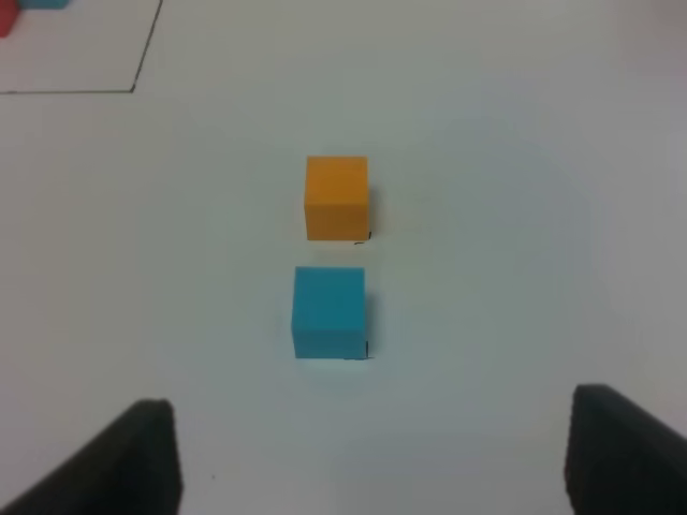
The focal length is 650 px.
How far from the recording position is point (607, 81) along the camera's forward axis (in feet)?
1.757

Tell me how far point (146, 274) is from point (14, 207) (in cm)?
11.5

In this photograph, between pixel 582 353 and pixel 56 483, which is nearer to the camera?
pixel 56 483

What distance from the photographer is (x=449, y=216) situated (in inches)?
17.99

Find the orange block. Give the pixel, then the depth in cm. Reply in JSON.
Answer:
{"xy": [338, 196], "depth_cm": 41.4}

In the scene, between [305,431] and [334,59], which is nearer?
[305,431]

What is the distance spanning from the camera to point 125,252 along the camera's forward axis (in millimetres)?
440

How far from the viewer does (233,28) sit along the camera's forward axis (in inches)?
22.69

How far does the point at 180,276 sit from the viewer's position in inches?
16.92

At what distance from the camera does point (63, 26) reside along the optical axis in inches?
22.74

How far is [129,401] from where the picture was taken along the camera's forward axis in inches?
15.02

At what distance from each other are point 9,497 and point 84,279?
5.42 inches

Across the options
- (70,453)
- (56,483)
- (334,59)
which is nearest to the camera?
(56,483)

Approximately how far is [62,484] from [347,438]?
0.956ft

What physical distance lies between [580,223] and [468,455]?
18.6 centimetres

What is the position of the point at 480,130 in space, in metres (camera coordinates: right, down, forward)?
(0.103, -0.099, 0.504)

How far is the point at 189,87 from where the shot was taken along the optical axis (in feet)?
1.748

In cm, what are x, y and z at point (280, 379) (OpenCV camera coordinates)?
(-3.9, 7.2, 38.8)

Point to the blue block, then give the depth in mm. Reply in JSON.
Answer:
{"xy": [330, 311], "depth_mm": 368}
